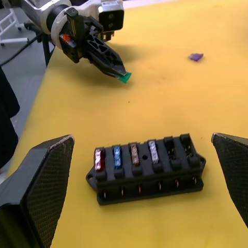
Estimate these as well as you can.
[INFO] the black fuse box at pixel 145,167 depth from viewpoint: 168 millimetres.
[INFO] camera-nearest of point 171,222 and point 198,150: Point 171,222.
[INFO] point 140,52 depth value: 337 millimetres.
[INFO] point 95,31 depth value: 280 millimetres.
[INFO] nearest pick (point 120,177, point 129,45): Point 120,177.
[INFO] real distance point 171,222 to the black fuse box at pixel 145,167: 48 millimetres.
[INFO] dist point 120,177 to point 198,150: 89 millimetres.
